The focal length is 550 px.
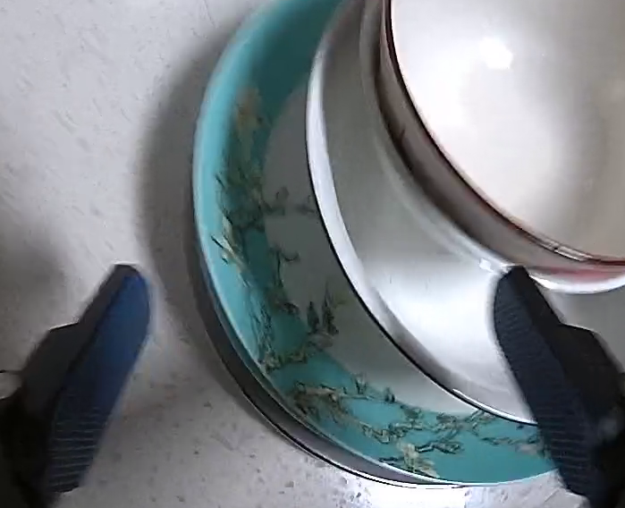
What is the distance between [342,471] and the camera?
15.2 cm

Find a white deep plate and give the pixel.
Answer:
(426, 300)

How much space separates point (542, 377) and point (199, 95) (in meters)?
0.135

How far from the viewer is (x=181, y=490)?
0.141m

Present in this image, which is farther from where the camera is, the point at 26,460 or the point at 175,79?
the point at 175,79

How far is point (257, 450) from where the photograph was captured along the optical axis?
149mm

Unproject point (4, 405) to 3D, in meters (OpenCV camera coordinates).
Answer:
(-0.044, 0.024, 0.069)

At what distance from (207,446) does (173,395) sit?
17 mm

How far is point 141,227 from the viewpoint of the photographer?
0.157 meters

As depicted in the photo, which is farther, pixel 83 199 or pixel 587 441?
pixel 83 199

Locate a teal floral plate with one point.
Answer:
(248, 202)

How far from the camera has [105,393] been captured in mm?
90

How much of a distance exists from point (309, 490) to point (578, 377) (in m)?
0.095

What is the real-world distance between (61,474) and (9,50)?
149mm

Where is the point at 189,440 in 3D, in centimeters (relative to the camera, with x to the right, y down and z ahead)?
(-3.4, 5.3, 14.6)

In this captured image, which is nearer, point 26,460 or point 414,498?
point 26,460

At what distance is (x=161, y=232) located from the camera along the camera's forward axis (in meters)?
0.158

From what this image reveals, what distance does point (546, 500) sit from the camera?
0.166 m

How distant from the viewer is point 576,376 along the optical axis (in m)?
0.079
